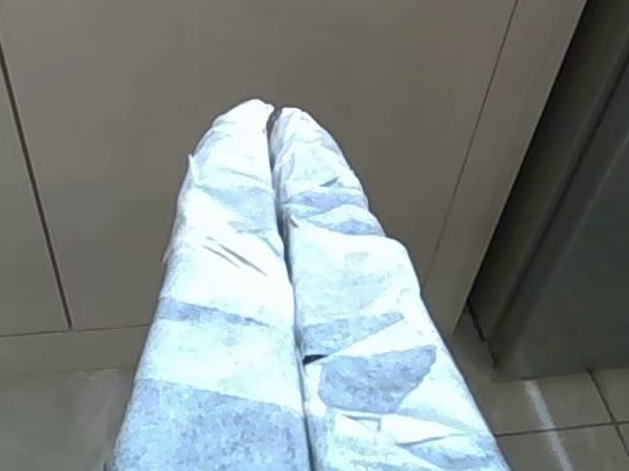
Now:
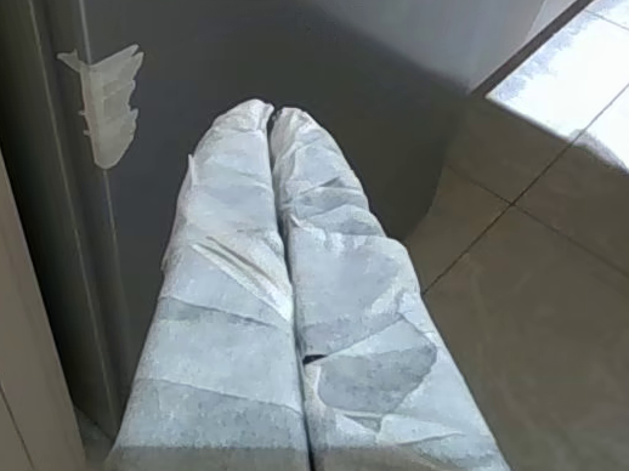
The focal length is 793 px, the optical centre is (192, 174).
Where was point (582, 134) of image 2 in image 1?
out of view
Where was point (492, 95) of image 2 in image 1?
out of view
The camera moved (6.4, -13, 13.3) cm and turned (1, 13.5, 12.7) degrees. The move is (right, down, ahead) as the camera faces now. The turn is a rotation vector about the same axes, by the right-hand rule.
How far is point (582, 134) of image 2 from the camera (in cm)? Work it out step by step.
Same point in image 1: out of view, so can't triangulate
Estimated depth: about 137.0 cm
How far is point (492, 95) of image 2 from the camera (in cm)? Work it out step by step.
Same point in image 1: out of view, so can't triangulate
Estimated depth: about 143.4 cm
